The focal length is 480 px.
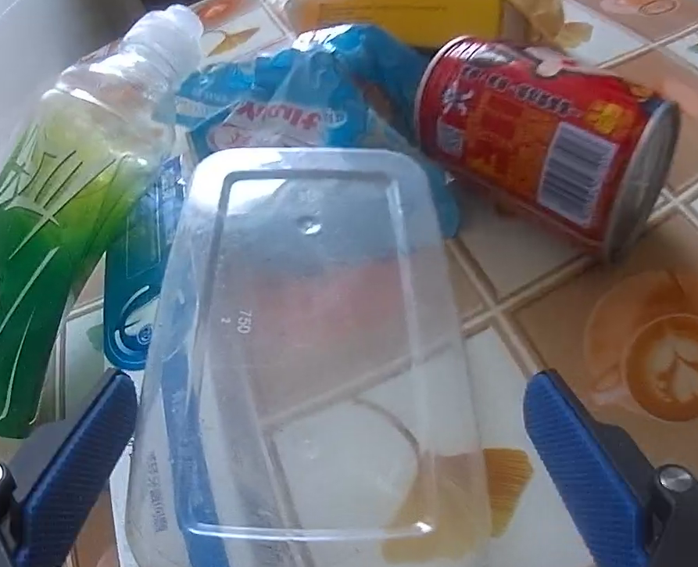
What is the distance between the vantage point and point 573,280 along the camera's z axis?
0.171m

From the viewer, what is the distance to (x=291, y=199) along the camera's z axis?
0.146 m

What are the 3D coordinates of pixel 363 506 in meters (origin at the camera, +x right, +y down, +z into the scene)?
(0.005, 0.074, 0.148)

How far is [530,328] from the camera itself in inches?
6.55

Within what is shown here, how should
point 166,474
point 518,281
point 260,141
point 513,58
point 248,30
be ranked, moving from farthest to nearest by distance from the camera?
point 248,30
point 260,141
point 518,281
point 513,58
point 166,474

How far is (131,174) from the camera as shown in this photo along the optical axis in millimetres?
192

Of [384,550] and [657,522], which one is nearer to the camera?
[657,522]

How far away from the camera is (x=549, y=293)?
172 millimetres

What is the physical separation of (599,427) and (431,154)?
0.131 meters

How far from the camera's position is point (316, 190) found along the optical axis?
0.148 m

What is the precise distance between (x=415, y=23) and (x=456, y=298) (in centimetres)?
13.5

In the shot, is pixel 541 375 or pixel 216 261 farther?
pixel 216 261

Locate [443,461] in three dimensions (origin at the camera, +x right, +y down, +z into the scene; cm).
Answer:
(3.1, 5.9, 14.9)

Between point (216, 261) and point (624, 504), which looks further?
point (216, 261)

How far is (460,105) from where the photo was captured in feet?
0.534

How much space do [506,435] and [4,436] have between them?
191 millimetres

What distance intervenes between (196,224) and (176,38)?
12.4 centimetres

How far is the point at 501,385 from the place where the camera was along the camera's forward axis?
15.8 centimetres

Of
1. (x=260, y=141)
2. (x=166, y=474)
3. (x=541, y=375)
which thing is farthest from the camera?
(x=260, y=141)

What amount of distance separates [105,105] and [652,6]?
0.364m

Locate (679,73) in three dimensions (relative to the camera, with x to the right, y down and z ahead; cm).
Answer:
(19.8, -11.8, 21.5)

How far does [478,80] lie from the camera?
0.513ft

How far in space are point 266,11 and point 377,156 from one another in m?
0.342
